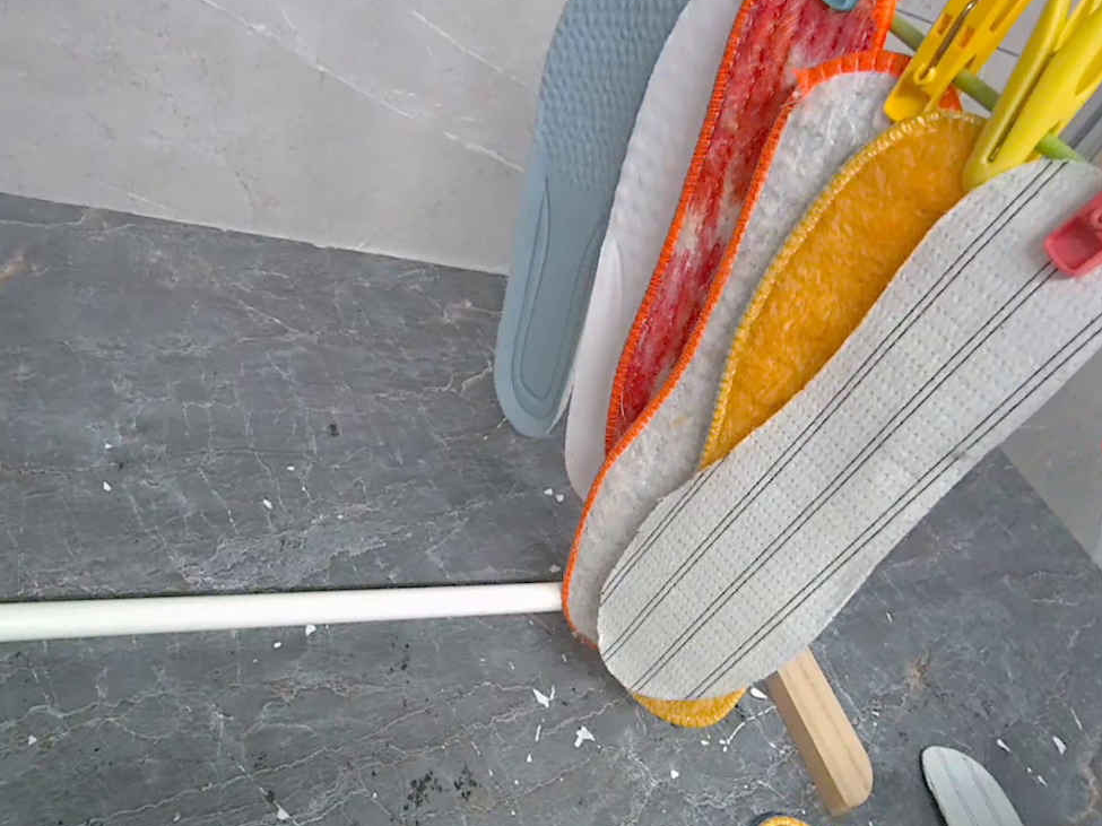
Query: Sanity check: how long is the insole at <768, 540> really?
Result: 20.1 cm.
